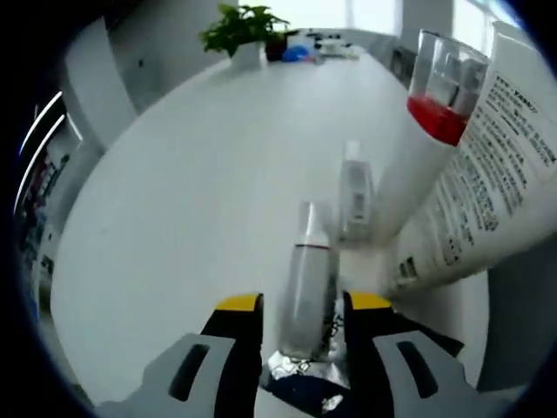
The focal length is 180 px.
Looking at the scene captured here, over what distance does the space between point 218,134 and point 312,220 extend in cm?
26.9

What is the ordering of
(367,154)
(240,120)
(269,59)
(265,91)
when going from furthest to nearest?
1. (269,59)
2. (265,91)
3. (240,120)
4. (367,154)

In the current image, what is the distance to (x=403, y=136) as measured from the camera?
88 millimetres

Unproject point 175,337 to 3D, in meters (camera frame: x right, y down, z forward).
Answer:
(-0.121, 0.122, 0.123)

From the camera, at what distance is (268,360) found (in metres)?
0.115

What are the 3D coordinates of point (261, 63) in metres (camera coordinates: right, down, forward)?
(-0.164, -0.705, 0.638)

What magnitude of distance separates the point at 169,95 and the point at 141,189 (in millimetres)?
802

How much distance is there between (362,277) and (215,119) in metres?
0.389

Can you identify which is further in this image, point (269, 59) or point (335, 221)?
point (269, 59)

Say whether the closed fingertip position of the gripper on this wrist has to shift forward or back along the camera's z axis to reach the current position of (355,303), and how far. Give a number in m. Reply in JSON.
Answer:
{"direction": "back", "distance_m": 0.040}

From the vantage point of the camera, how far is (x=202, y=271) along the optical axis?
16.1 cm

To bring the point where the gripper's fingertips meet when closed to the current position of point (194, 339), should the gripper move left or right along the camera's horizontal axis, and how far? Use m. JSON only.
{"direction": "left", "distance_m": 0.041}

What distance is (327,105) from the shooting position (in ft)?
1.008

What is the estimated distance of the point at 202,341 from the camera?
5.6 centimetres

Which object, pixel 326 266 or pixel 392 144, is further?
pixel 392 144

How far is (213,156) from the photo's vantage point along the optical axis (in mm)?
255

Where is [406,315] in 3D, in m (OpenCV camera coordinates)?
(0.094, 0.087, 0.121)

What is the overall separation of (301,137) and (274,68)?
0.530m

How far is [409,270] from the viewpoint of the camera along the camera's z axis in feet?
0.273

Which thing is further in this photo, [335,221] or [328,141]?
[328,141]

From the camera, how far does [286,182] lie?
210 millimetres

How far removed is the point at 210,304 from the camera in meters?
0.143

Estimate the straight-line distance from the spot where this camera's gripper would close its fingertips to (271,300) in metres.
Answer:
0.035

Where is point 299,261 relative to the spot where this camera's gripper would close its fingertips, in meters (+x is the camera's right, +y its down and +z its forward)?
(0.004, -0.023, -0.017)

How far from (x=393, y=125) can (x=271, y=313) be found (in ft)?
1.068

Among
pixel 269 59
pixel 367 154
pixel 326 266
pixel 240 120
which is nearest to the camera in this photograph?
pixel 326 266

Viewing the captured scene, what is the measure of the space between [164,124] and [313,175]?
48.6 centimetres
